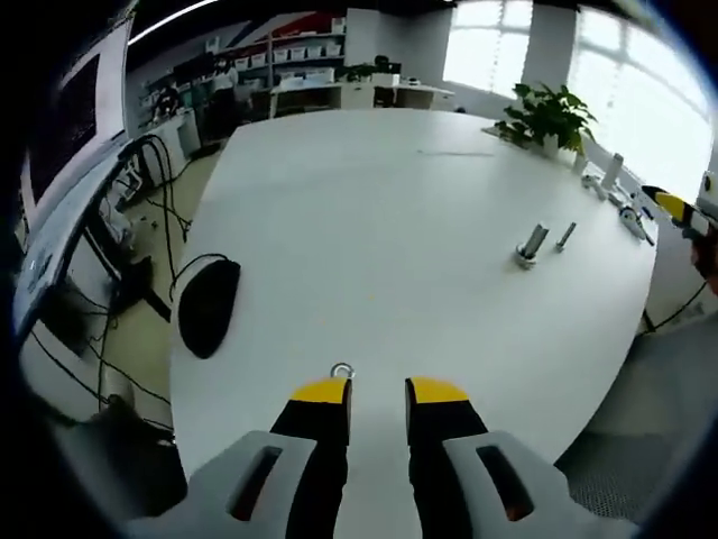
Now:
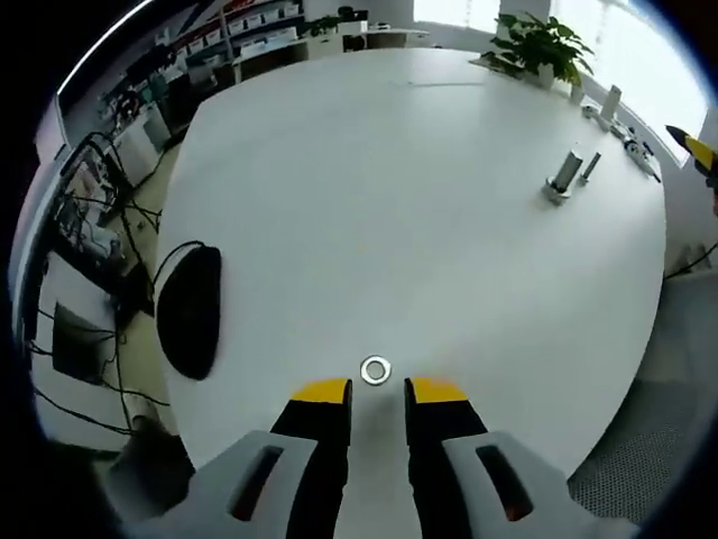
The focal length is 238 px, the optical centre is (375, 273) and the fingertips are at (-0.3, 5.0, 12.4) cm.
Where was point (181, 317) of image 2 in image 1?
[199, 311]
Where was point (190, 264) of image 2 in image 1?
[212, 272]
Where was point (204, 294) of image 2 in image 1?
[222, 298]
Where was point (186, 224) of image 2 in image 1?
[213, 238]
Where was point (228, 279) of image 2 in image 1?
[243, 290]
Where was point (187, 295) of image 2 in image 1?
[208, 295]
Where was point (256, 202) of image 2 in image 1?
[276, 235]
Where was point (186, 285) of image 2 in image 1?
[208, 287]
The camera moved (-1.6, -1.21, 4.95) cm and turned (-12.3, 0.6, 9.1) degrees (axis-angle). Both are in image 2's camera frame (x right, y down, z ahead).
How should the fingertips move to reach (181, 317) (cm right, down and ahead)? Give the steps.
In image 1: (199, 311)
Lens distortion: too large to triangulate
Estimated depth ≈ 13.6 cm
Right of the camera ≈ -15.1 cm
Down from the camera ≈ 3.4 cm
From the fingertips = (right, down, depth) − fingertips = (-15.1, 3.4, 13.6) − (-0.3, 5.0, 12.4) = (-14.8, -1.6, 1.2) cm
Would closing now pinch that exact spot? no
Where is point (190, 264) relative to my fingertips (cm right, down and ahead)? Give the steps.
In image 1: (212, 272)
Lens distortion: too large to triangulate
Estimated depth ≈ 16.3 cm
Right of the camera ≈ -16.4 cm
Down from the camera ≈ -0.8 cm
From the fingertips = (right, down, depth) − fingertips = (-16.4, -0.8, 16.3) − (-0.3, 5.0, 12.4) = (-16.1, -5.8, 3.9) cm
Would closing now pinch that exact spot? no
